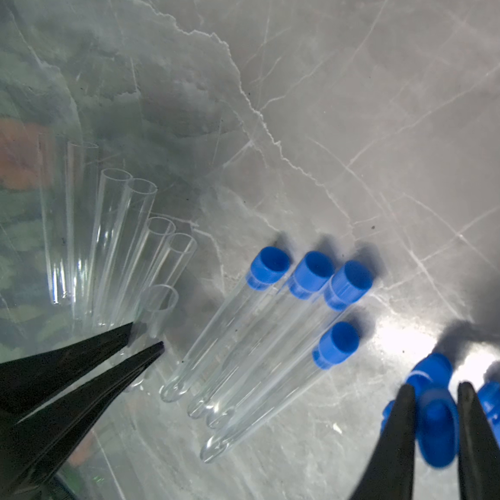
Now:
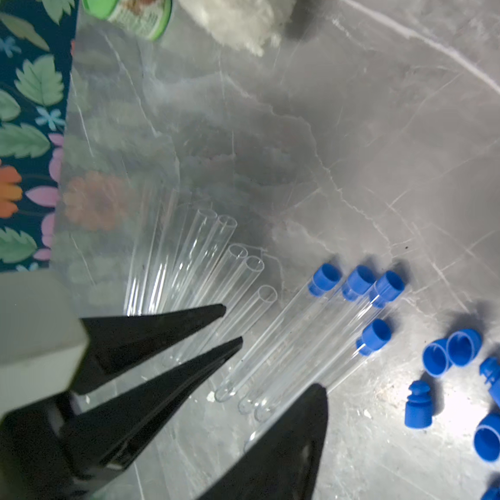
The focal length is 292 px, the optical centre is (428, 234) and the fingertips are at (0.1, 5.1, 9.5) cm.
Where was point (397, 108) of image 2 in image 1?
[349, 12]
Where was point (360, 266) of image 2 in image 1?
[311, 252]
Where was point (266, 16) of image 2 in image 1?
out of view
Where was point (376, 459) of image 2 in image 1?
[350, 478]
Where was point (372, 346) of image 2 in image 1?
[332, 359]
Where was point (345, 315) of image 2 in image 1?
[300, 315]
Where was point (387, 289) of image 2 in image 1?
[346, 289]
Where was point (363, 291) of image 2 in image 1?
[316, 288]
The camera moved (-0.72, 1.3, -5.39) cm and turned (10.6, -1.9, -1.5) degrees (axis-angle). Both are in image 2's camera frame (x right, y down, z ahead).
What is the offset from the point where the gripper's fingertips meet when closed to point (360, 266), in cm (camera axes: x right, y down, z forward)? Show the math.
Match in image 1: (311, 252)
Lens distortion: small
Corrected for the turn = (311, 252) rotated by (-10.6, 1.9, 1.5) degrees = (318, 304)
Parallax in x = 318 − 360 = -42 px
Pixels from centre = 318 − 428 = -110 px
Depth = (focal length × move right − pixels from centre × move ahead) / parallax = (292 × (-0.72) − (-110) × (-5.39)) / (-42) = (-210.24 − 592.9) / (-42) = -803.14 / (-42) = 19.1 cm
Right of the camera = (x − centre x) × depth / focal length = (360 − 428) × 19.1 / 292 = -4.4 cm
Down from the camera = (y − centre y) × depth / focal length = (266 − 234) × 19.1 / 292 = 2.1 cm
Offset = (right, down, depth) − fingertips = (-4.4, 2.1, 19.1) − (0.1, 5.1, 9.5) = (-4.5, -3.0, 9.6) cm
Between the fingers? no
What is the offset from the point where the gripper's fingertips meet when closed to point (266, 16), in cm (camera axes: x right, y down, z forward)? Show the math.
Match in image 1: out of view, so can't triangulate
Depth by eye ≈ 19.3 cm
Right of the camera ≈ -10.8 cm
Down from the camera ≈ -13.5 cm
Offset = (right, down, depth) − fingertips = (-10.8, -13.5, 19.3) − (0.1, 5.1, 9.5) = (-10.9, -18.6, 9.8) cm
Between the fingers? no
